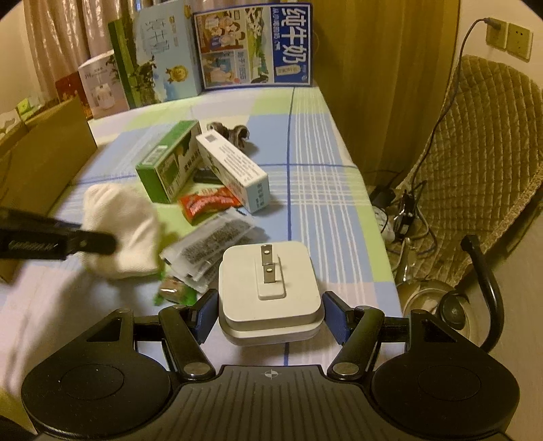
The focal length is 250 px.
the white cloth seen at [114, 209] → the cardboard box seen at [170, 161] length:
104 mm.
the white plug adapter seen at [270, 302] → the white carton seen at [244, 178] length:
151 mm.
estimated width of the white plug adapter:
51 mm.
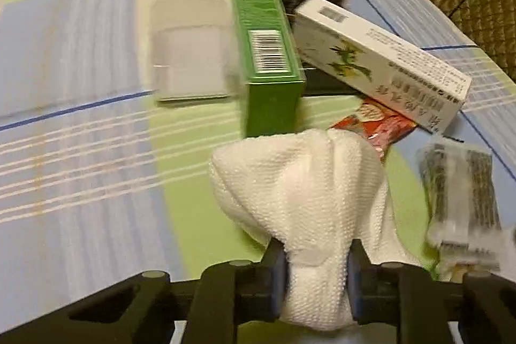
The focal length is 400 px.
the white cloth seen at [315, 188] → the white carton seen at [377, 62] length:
146 mm.
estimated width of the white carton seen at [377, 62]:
46 mm.
